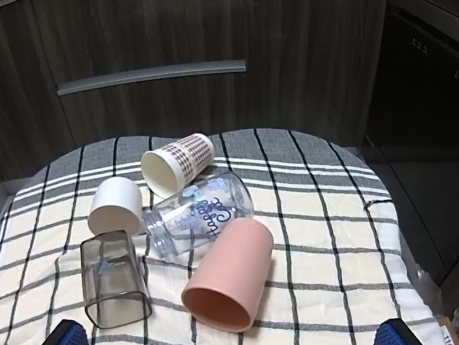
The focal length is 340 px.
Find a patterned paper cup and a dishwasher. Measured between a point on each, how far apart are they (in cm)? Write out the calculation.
Patterned paper cup: pixel (178, 169), depth ≈ 44.2 cm
Dishwasher: pixel (450, 84), depth ≈ 58.4 cm
Offset across the image ≈ 58.1 cm
Depth offset = 58.4 − 44.2 = 14.2 cm
Distance = √(offset across the image² + depth offset²) = √(58.1² + 14.2²) = 59.8 cm
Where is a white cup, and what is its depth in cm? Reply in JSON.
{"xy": [116, 207], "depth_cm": 38.9}
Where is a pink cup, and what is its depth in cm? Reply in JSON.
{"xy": [231, 276], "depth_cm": 31.3}
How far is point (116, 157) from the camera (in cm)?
55.8
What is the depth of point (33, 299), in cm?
37.0
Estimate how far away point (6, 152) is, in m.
1.059
